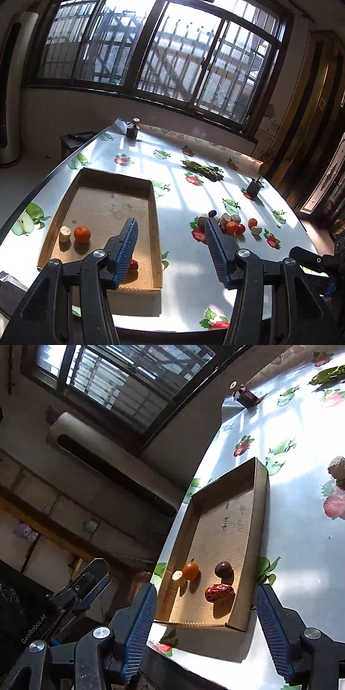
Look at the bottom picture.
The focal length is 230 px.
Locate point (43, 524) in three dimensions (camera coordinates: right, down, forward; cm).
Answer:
(-120.1, 4.6, 190.9)

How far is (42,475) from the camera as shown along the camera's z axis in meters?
1.93

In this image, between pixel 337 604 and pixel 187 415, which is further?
pixel 187 415

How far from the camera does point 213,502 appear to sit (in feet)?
1.68

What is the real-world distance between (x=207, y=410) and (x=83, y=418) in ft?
4.22

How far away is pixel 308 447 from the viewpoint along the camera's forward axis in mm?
328

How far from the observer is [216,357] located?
126.7cm

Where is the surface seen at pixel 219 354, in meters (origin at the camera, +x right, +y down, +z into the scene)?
(0.272, -1.094, 1.241)

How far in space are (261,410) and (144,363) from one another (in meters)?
1.39

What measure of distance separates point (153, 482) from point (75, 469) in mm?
770

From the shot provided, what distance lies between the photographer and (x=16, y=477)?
6.017 ft

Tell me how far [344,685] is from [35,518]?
7.440ft

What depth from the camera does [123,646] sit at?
72 mm

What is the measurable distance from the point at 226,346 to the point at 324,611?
5.188ft

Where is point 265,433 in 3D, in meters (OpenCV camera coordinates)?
(0.212, -0.199, 0.484)

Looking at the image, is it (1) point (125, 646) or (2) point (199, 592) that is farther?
(2) point (199, 592)

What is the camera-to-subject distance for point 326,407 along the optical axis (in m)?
0.33

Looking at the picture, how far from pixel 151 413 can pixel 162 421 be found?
187mm

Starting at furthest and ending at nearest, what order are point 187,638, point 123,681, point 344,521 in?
point 187,638 > point 344,521 > point 123,681

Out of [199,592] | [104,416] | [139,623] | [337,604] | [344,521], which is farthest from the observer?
[104,416]

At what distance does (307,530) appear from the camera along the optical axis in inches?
9.93

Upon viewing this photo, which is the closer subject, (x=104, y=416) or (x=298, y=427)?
(x=298, y=427)

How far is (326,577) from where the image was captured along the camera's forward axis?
7.73 inches
